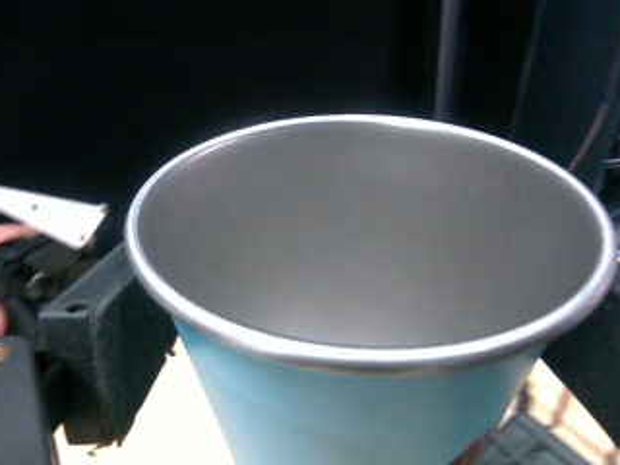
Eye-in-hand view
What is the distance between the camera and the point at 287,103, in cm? In camera coordinates, the point at 287,103 has a depth of 121.3 centimeters.
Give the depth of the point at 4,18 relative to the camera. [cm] The point at 4,18 is at a depth of 80.0 centimeters.
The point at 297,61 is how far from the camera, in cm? Relative to the camera, the point at 297,61 sits at a depth of 117.6 centimeters.
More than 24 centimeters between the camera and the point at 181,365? yes
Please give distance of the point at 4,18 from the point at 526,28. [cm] The 3D distance between the point at 4,18 and the point at 526,28 comes to 126.9 centimeters.
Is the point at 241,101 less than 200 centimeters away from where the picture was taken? yes
